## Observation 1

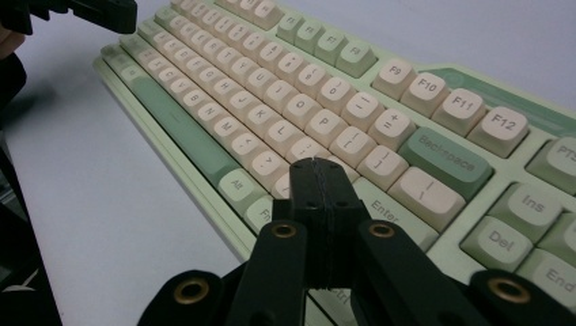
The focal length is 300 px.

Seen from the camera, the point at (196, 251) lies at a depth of 7 inches.
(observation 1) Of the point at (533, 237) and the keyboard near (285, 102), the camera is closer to the point at (533, 237).
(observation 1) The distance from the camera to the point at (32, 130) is 10 inches.
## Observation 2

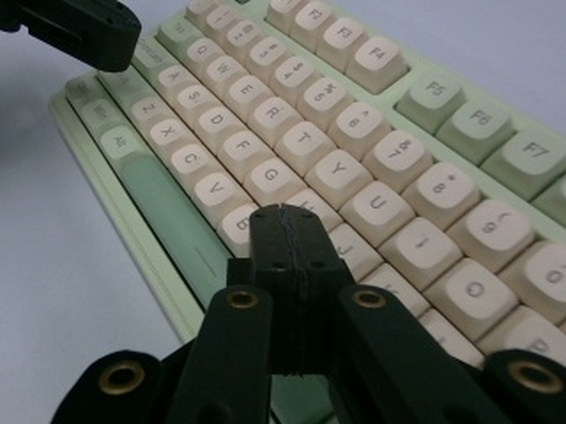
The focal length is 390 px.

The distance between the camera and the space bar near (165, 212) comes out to 6 inches.
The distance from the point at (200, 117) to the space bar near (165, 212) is 2 inches.
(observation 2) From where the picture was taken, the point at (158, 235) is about 5 inches away.
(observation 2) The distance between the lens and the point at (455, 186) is 5 inches.
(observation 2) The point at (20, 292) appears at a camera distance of 6 inches.
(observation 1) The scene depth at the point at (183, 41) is 9 inches.
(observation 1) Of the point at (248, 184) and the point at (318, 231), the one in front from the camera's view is the point at (318, 231).
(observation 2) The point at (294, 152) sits 6 inches from the camera.
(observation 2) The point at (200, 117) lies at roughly 6 inches from the camera.
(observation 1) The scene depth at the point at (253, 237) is 5 inches.
